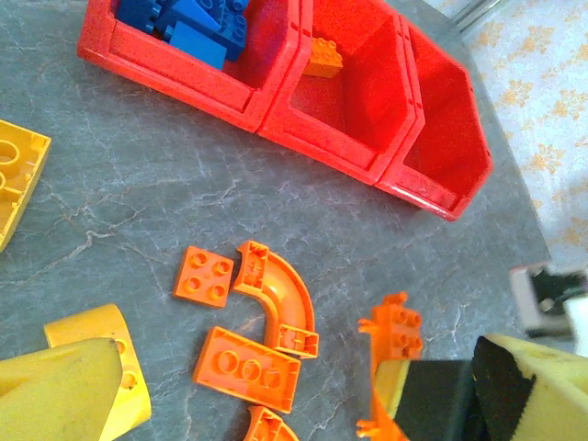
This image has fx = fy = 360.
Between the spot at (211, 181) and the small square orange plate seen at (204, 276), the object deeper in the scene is the spot at (211, 181).
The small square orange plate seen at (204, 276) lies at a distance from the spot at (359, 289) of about 5.6 inches.
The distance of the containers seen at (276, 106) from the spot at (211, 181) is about 2.8 inches.
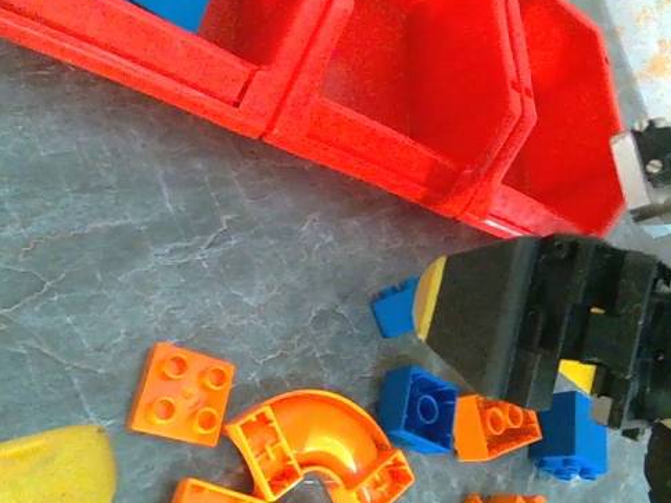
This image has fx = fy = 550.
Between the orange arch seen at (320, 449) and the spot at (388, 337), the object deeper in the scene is the spot at (388, 337).
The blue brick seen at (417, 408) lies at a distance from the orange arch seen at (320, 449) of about 2.0 inches.
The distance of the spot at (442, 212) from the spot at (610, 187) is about 5.3 inches.
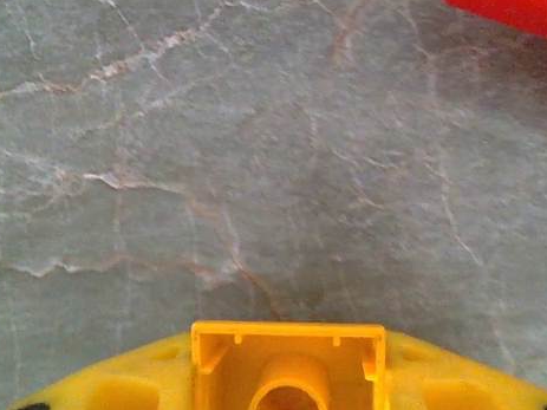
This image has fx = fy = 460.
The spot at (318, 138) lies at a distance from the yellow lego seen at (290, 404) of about 2.1 inches.
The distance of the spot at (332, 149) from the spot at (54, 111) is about 2.6 inches.
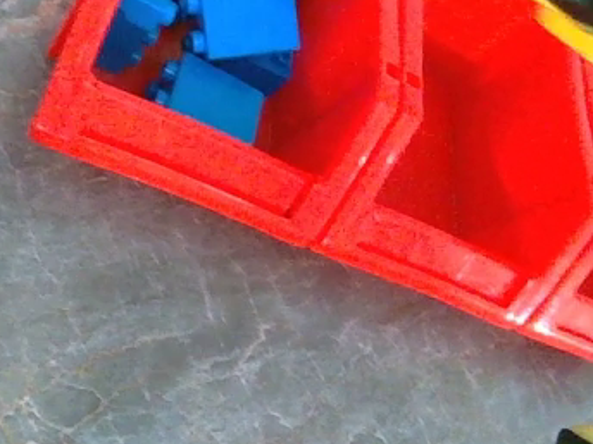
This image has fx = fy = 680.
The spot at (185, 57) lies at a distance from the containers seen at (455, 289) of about 6.2 inches.
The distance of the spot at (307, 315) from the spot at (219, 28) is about 5.0 inches.
